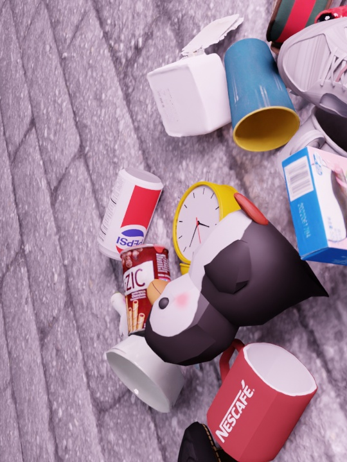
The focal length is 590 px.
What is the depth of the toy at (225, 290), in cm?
62.4
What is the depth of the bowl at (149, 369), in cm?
80.3
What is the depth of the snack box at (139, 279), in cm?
84.1
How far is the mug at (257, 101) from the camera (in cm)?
69.9
